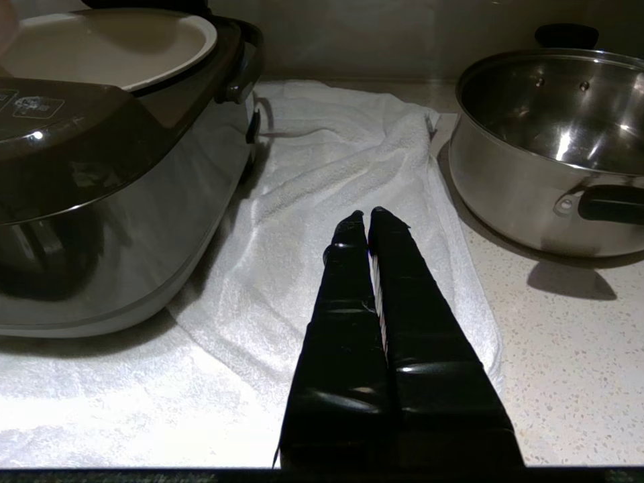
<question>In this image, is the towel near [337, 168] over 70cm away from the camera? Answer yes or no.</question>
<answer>No</answer>
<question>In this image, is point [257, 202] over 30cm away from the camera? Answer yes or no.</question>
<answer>Yes</answer>
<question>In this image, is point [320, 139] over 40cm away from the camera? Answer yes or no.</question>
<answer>Yes</answer>
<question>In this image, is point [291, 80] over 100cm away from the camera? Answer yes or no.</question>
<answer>No</answer>
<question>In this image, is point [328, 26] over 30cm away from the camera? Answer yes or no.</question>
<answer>Yes</answer>
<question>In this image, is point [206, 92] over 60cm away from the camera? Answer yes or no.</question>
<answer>No</answer>
